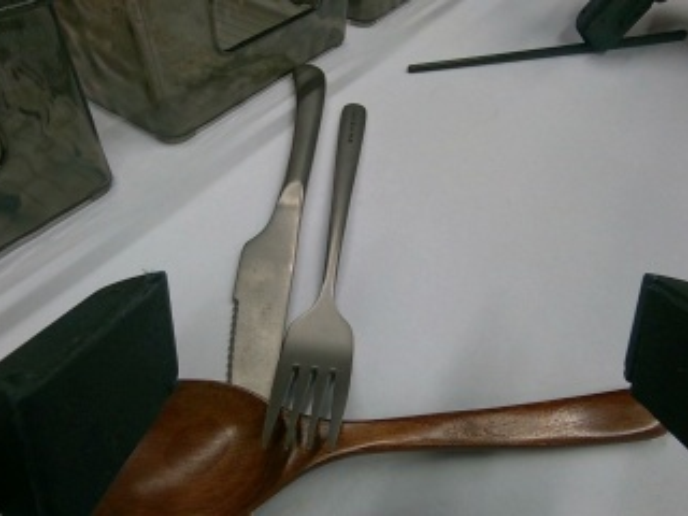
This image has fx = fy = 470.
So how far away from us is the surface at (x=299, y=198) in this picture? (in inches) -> 8.0
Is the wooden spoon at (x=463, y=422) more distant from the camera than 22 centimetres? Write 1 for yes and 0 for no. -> 0
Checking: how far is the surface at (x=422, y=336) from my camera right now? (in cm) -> 16.4
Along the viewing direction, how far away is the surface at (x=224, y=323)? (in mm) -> 162
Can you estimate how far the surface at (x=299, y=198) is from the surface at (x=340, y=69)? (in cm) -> 11.9
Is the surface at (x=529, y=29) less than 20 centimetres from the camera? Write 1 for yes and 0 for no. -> 0
